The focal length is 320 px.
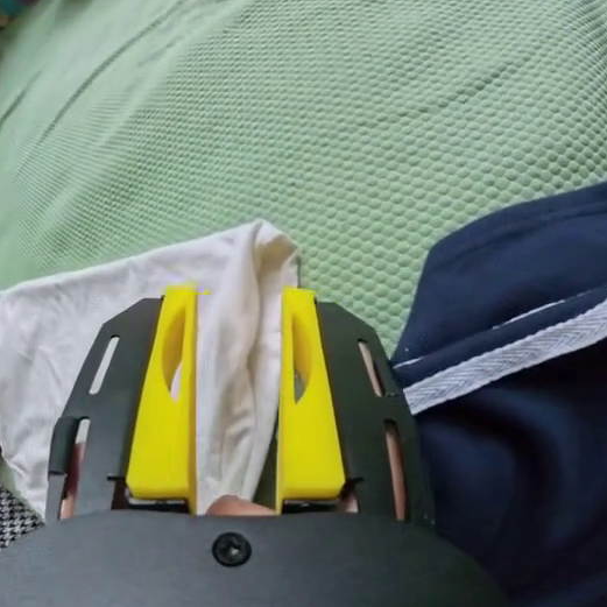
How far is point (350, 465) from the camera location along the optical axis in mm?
67

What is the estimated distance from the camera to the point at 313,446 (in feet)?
0.226

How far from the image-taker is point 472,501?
0.112 metres

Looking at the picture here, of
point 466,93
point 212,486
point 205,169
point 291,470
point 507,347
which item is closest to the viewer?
point 291,470

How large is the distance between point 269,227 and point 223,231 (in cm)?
4.3

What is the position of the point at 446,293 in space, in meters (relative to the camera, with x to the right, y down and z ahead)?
(0.064, -0.005, 0.139)

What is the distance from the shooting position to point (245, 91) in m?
0.225

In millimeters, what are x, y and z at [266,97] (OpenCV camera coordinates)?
(-23, -157, 218)

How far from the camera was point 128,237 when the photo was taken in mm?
268

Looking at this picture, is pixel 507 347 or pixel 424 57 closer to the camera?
pixel 507 347

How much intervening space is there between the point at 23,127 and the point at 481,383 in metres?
0.771

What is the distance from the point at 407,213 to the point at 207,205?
14.5 centimetres

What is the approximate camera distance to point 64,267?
1.010ft

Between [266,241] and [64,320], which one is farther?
[64,320]

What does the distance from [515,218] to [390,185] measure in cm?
7.2

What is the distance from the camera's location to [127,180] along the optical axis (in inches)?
10.65

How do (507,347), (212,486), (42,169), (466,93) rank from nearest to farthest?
(507,347), (466,93), (212,486), (42,169)

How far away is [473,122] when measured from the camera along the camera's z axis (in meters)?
0.163

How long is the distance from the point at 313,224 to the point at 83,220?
26.8 centimetres

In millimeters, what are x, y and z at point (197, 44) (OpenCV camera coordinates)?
(-94, -257, 249)

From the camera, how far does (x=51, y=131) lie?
0.358 meters

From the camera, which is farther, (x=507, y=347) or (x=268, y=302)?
(x=268, y=302)

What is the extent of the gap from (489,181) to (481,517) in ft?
0.533
